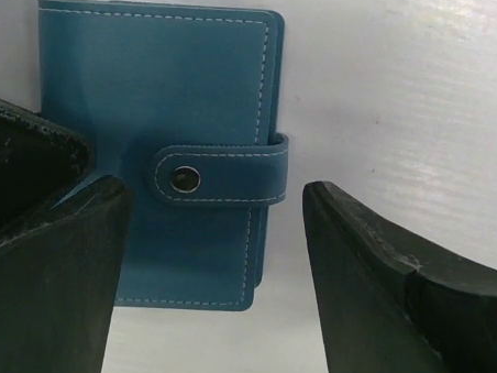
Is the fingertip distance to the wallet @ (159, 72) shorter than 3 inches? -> yes
